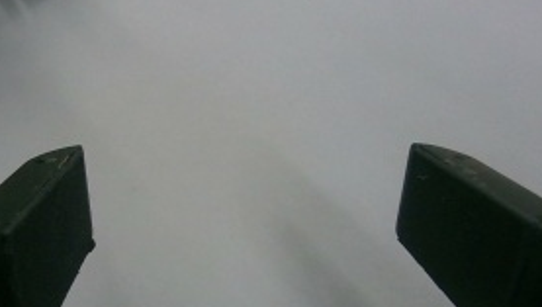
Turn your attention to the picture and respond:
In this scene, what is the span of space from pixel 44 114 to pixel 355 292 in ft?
0.66

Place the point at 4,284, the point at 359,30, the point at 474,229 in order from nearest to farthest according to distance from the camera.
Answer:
1. the point at 4,284
2. the point at 474,229
3. the point at 359,30

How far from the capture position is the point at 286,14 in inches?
9.63

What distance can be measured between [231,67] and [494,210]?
171 millimetres

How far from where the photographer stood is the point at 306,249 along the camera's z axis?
16.4 cm

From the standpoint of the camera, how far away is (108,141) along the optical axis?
217 mm

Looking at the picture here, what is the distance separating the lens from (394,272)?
15.3cm

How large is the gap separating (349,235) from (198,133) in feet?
0.29

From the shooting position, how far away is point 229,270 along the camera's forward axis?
164 millimetres

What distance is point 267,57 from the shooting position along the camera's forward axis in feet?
0.75

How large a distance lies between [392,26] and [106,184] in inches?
6.34

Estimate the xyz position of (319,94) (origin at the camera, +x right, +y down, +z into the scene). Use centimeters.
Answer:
(2.2, -2.7, 20.7)

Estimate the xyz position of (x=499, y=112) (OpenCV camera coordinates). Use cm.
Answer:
(9.0, -1.6, 18.3)

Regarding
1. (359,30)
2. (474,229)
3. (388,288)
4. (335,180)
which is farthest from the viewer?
(359,30)

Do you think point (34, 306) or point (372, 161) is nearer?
point (34, 306)

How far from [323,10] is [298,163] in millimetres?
98

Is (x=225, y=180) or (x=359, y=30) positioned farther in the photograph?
(x=359, y=30)

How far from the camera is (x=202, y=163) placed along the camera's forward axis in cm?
19.7

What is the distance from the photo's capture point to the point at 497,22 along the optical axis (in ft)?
0.69

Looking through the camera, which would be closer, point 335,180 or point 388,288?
point 388,288

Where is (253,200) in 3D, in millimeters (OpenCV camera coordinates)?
(-8, 20, 181)

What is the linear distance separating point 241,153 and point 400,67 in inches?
3.25

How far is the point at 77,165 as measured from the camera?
0.299 ft
